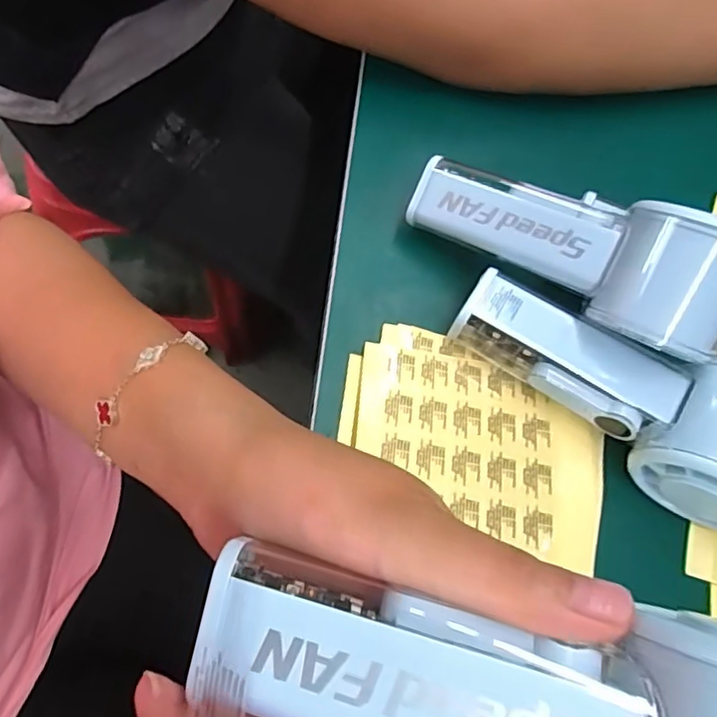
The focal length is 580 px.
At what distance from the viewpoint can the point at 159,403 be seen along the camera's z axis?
19.0cm

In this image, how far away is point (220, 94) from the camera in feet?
1.862

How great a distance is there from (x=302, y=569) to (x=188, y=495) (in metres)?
0.049

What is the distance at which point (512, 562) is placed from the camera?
0.154 metres

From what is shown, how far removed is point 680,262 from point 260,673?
0.232m

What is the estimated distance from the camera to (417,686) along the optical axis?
0.145 meters

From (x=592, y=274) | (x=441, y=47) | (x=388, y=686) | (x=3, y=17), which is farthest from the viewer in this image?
(x=3, y=17)

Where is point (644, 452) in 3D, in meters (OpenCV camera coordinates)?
(0.122, 0.039, 0.284)

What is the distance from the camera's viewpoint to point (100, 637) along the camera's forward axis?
0.374 metres

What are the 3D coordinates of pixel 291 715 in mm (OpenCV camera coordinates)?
(-18, 83, 146)

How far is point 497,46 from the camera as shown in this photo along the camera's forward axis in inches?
12.75

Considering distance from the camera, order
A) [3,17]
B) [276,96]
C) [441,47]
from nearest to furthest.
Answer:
[441,47] → [3,17] → [276,96]

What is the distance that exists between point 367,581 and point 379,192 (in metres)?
0.242

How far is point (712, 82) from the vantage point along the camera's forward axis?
0.385 m

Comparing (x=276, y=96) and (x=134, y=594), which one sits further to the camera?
(x=276, y=96)

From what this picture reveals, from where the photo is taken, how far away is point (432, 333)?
31.4 cm

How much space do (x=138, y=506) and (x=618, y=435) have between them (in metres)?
0.315

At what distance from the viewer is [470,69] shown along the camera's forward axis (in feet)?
1.119

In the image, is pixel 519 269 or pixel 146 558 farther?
pixel 146 558

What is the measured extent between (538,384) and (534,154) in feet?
0.532

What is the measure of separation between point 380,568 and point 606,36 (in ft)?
1.095

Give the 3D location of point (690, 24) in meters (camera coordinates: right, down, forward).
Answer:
(0.189, -0.196, 0.348)

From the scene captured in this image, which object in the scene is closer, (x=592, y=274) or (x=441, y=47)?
(x=592, y=274)
